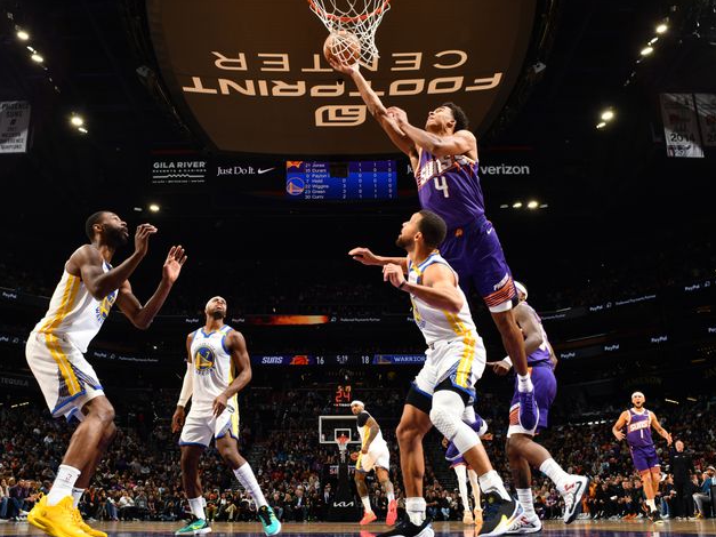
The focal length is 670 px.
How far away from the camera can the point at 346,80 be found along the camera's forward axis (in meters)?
14.1

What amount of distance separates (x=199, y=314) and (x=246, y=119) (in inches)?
734

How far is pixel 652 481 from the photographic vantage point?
12.1 metres

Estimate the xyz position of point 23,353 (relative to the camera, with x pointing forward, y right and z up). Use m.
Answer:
(29.18, -14.80, -3.76)

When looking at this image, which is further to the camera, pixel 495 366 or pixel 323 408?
pixel 323 408

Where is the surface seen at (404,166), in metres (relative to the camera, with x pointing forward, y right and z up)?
(20.00, 1.40, 3.07)

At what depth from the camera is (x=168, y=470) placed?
25.2 m

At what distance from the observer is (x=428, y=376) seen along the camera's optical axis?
4592 millimetres

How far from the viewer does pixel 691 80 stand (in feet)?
66.6

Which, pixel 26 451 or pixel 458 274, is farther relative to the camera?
pixel 26 451

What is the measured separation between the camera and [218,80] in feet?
44.2

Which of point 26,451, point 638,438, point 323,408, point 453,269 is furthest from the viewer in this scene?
point 323,408

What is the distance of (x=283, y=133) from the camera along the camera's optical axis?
15.3m

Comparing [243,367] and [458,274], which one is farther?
[243,367]

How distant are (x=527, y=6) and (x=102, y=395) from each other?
10695 millimetres

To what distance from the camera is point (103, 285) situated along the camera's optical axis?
13.9 feet

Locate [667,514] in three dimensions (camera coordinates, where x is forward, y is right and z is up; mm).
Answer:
(16042, 7357, -5854)

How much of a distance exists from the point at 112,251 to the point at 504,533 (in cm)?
371

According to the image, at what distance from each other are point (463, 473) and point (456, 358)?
7443 millimetres

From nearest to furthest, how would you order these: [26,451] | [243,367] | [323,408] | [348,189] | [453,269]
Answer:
[453,269], [243,367], [348,189], [26,451], [323,408]

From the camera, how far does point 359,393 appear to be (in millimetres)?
31893

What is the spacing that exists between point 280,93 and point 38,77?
9.39 metres

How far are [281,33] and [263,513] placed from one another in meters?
9.22
